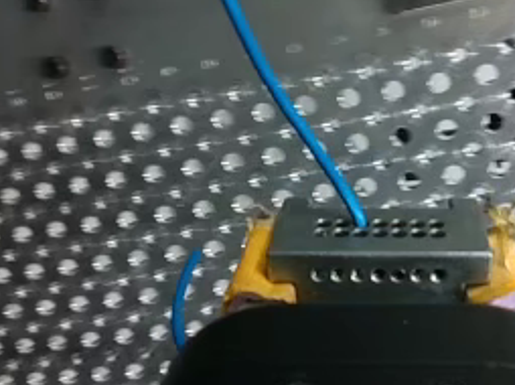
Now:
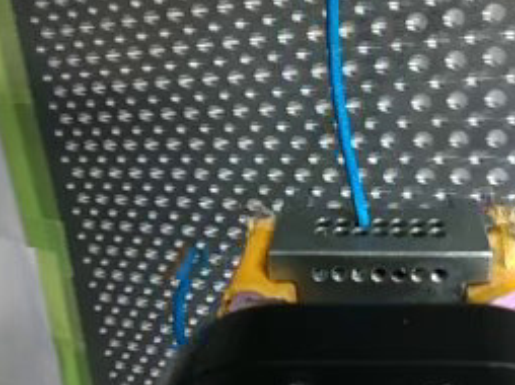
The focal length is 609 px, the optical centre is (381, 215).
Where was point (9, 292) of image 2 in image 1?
out of view
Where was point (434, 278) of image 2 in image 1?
moved
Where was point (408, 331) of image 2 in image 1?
on the gripper
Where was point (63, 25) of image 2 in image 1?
out of view
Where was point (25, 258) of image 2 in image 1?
out of view
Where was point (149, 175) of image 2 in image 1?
out of view
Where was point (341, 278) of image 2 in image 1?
moved
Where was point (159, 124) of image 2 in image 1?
out of view
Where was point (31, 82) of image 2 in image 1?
out of view
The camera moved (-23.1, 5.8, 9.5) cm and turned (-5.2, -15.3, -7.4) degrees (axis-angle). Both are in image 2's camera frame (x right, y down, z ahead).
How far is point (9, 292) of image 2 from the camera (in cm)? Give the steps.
In image 1: out of view, so can't triangulate
Estimated depth ≈ 54.5 cm
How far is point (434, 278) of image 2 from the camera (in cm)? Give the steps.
In image 1: it moved, so can't triangulate
Estimated depth ≈ 11.6 cm
